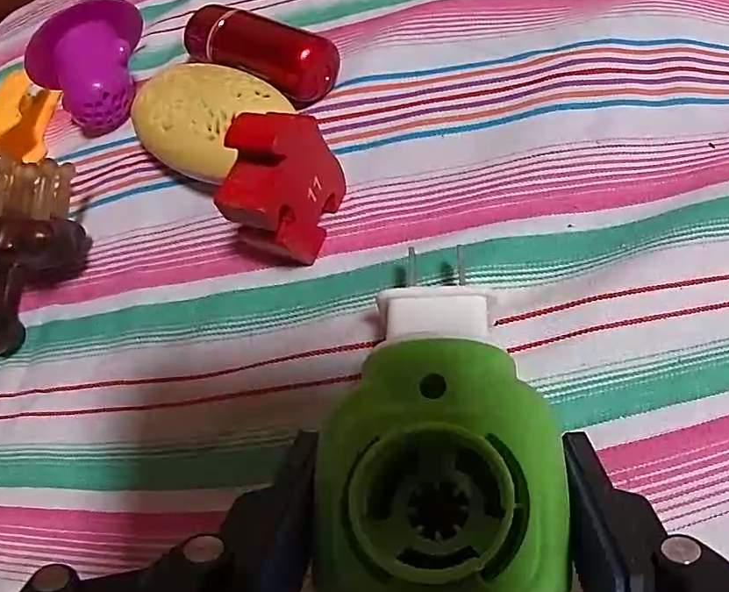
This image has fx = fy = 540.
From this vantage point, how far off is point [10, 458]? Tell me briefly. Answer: Looking through the camera, point [10, 458] is about 14.5 cm away.
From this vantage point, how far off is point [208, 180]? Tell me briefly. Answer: Looking through the camera, point [208, 180] is about 16.2 cm away.
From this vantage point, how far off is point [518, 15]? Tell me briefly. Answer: Looking through the camera, point [518, 15] is about 18.6 cm away.
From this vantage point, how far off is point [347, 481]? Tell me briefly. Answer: Looking through the camera, point [347, 481] is about 9.2 cm away.
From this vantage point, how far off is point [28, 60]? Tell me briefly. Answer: Looking through the camera, point [28, 60] is about 17.9 cm away.
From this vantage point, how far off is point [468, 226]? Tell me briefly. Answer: Looking through the camera, point [468, 226] is about 15.0 cm away.
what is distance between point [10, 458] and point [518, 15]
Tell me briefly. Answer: Straight-line distance, point [10, 458] to point [518, 15]: 24.4 cm.
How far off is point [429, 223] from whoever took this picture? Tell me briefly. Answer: The depth of point [429, 223] is 15.3 cm.
